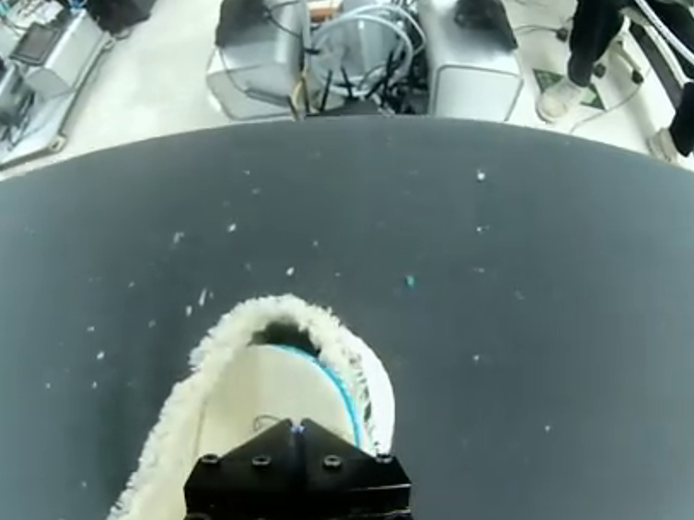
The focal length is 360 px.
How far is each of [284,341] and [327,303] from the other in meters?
0.050

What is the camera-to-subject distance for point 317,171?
0.578ft

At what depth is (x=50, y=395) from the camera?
0.155 m

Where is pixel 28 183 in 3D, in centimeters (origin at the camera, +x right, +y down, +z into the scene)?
(-26.1, -7.4, 21.0)

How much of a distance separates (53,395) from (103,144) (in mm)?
1387

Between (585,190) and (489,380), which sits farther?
(585,190)

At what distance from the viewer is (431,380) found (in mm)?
144

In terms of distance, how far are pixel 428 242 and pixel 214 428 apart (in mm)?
117

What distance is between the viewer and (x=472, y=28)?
2.453ft

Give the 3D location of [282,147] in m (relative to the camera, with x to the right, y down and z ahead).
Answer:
(-0.032, -0.059, 0.183)

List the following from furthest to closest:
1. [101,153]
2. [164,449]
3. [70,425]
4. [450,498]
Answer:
[101,153] > [70,425] > [450,498] > [164,449]

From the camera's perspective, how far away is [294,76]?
0.829 m

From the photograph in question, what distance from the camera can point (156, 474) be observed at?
0.271 feet

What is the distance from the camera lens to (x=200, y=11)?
1360mm

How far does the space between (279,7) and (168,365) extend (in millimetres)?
1020

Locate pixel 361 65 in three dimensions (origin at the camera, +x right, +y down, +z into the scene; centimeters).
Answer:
(5.6, -54.3, 91.1)

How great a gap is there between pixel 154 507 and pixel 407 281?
130 millimetres

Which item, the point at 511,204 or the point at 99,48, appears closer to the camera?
the point at 511,204

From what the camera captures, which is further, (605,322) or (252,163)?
(252,163)

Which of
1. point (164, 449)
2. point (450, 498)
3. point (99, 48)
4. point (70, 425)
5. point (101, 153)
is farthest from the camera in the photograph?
point (99, 48)

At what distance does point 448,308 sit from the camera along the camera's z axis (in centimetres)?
15.1

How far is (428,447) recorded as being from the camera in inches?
5.33

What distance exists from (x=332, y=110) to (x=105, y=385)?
90.5cm
